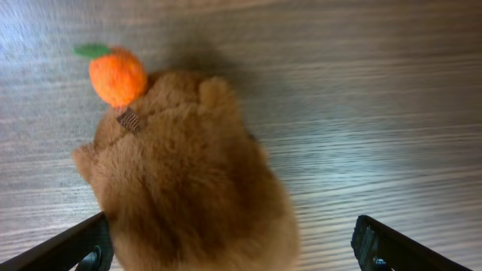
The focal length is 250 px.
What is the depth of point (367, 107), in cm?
15.2
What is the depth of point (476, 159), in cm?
17.3
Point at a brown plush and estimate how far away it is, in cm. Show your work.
Location: (190, 192)
Edges: (109, 222), (263, 153)
Size in pixels = sqrt((263 - 109)^2 + (222 - 153)^2) = 169 px
True size ≈ 6.3 cm
Distance from the camera = focal length * true size / size in pixels = 250 * 6.3 / 169 = 9.3 cm
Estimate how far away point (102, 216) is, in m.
0.09
